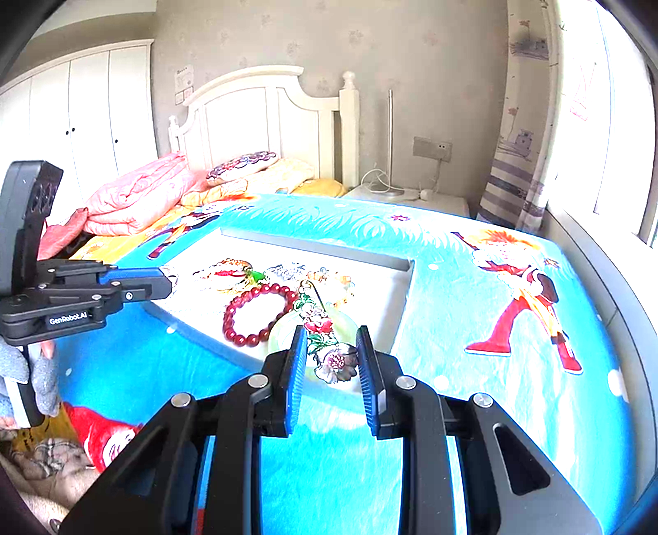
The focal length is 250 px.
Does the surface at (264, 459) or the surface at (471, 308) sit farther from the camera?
surface at (471, 308)

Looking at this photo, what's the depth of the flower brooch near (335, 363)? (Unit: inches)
4.9

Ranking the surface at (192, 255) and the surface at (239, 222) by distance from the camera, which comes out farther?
surface at (239, 222)

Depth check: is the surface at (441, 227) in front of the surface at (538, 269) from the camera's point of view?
no

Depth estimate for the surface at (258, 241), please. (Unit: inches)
13.7

